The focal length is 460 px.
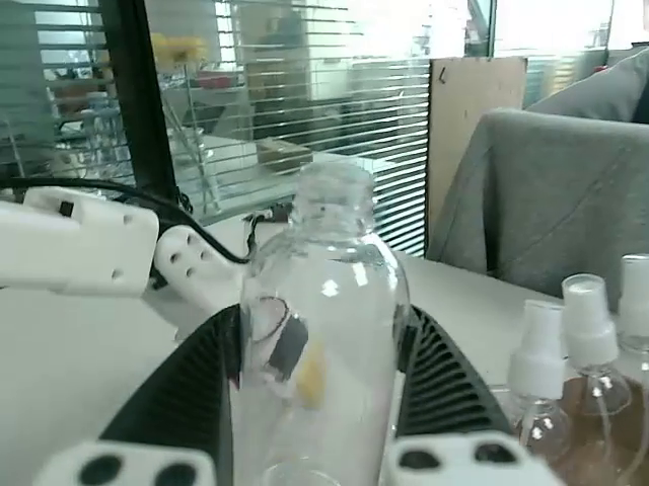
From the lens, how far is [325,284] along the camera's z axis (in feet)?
0.38

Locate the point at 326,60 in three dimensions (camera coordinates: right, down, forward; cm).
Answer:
(-1.6, -37.6, 93.8)

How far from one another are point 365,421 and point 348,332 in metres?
0.03

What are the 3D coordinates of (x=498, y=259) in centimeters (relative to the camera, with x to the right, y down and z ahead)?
(19.6, 2.0, 54.3)

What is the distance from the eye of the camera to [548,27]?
137.5 cm

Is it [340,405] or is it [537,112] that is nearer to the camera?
[340,405]

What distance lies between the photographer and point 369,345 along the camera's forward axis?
0.12 meters

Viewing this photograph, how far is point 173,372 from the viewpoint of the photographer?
9.7 cm

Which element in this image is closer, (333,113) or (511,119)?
(511,119)

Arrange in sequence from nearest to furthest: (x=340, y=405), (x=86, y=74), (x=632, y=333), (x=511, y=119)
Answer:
(x=340, y=405) < (x=632, y=333) < (x=511, y=119) < (x=86, y=74)

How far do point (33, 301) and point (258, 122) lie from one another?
50.1cm

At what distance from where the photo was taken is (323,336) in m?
0.12

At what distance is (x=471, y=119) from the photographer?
1.08 meters

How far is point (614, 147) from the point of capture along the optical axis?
0.41 m

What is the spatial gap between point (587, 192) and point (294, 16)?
0.67m

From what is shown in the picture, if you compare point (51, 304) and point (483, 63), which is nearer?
point (51, 304)

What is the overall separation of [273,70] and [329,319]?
0.85 metres

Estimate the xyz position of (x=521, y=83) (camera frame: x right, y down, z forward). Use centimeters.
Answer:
(47.7, -40.6, 116.5)

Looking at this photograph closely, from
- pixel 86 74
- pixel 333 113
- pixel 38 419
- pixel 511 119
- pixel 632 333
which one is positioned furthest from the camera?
pixel 333 113

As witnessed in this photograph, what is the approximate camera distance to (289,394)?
0.12 m

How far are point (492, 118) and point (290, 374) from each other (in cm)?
46.1

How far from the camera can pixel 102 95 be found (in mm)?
736
